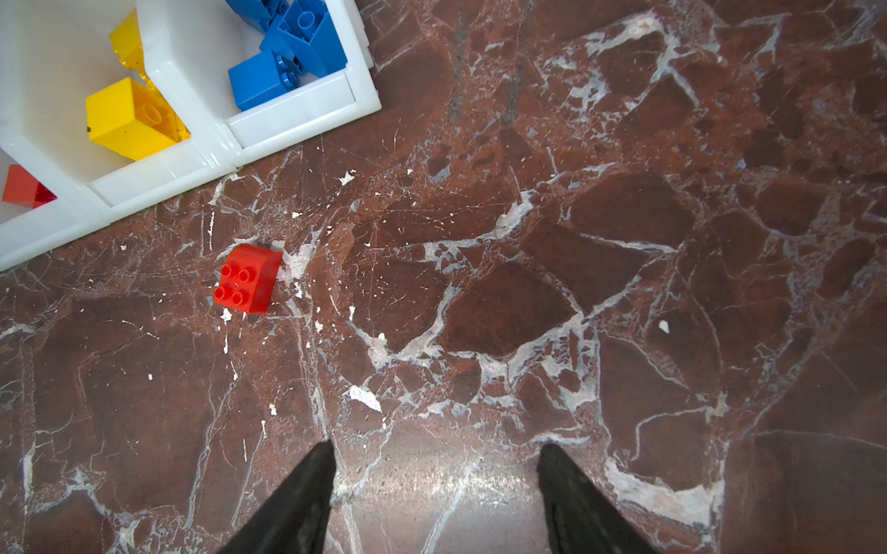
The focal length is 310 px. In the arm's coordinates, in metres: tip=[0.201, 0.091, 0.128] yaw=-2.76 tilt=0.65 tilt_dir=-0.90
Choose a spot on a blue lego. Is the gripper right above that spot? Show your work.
Blue lego: pixel (263, 77)
Where the gripper would land: (467, 385)
Error right in the image ≈ -0.145 m
Error up in the image ≈ 0.209 m
Image right, in the arm's axes = (cos(yaw), sin(yaw)) = (cos(-2.76), sin(-2.76)) = (-0.928, -0.372)
Image up, in the arm's axes = (-sin(yaw), cos(yaw)) = (0.372, -0.928)
Move = error right × image right + error up × image up = -0.145 × (-0.928, -0.372) + 0.209 × (0.372, -0.928) = (0.212, -0.140) m
New position = tip + move = (0.201, 0.091) + (0.212, -0.140) = (0.413, -0.049) m
Length of the move = √(0.212² + (-0.140)²) = 0.254 m
Lined up (within 0.02 m)? 0.254 ≥ 0.02, so no
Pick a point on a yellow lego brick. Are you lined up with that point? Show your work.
Yellow lego brick: pixel (134, 123)
Where the gripper would land: (467, 385)
Error right in the image ≈ -0.220 m
Error up in the image ≈ 0.167 m
Image right, in the arm's axes = (cos(yaw), sin(yaw)) = (cos(-2.76), sin(-2.76)) = (-0.928, -0.372)
Image up, in the arm's axes = (-sin(yaw), cos(yaw)) = (0.372, -0.928)
Move = error right × image right + error up × image up = -0.220 × (-0.928, -0.372) + 0.167 × (0.372, -0.928) = (0.266, -0.073) m
New position = tip + move = (0.201, 0.091) + (0.266, -0.073) = (0.467, 0.018) m
Length of the move = √(0.266² + (-0.073)²) = 0.276 m
Lined up (within 0.02 m)? 0.276 ≥ 0.02, so no
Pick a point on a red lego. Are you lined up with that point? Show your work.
Red lego: pixel (251, 266)
Where the gripper would land: (467, 385)
Error right in the image ≈ -0.158 m
Error up in the image ≈ 0.079 m
Image right, in the arm's axes = (cos(yaw), sin(yaw)) = (cos(-2.76), sin(-2.76)) = (-0.928, -0.372)
Image up, in the arm's axes = (-sin(yaw), cos(yaw)) = (0.372, -0.928)
Move = error right × image right + error up × image up = -0.158 × (-0.928, -0.372) + 0.079 × (0.372, -0.928) = (0.176, -0.015) m
New position = tip + move = (0.201, 0.091) + (0.176, -0.015) = (0.377, 0.076) m
Length of the move = √(0.176² + (-0.015)²) = 0.177 m
Lined up (within 0.02 m)? 0.177 ≥ 0.02, so no
